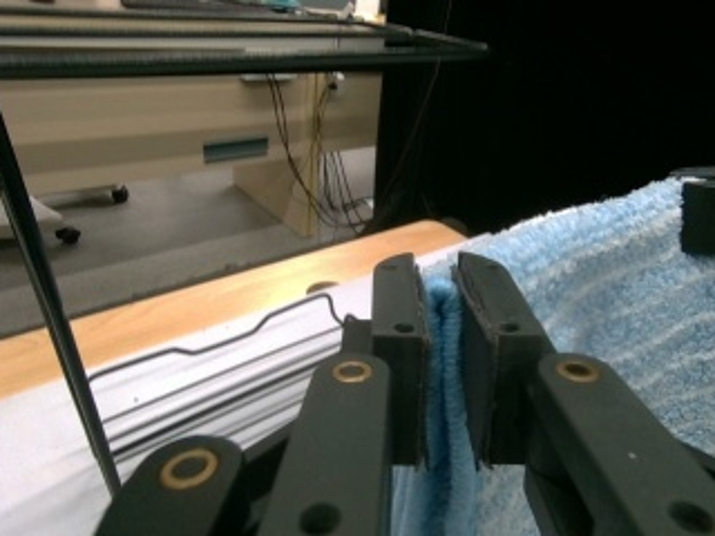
how about the spot at pixel x=293, y=385, is it farther than 30 inches from the camera
A: No B: Yes
A
What's the 3D distance the cloth seen at x=628, y=302 to the spot at pixel x=311, y=228?
A: 43.3 inches B: 105.3 inches C: 67.6 inches D: 27.8 inches
C
Tell me if the cloth seen at x=628, y=302 is nearer to the camera than 4 inches.
A: Yes B: No
B
If you measured straight from the spot at pixel x=293, y=385 to the spot at pixel x=441, y=115 with a ruler, what would you get?
A: 47.5 inches B: 124.0 inches C: 200.3 inches D: 76.8 inches
A
The spot at pixel x=311, y=228: how much farther than the spot at pixel x=577, y=286?
A: 32.8 inches B: 67.1 inches C: 7.8 inches D: 16.0 inches
B
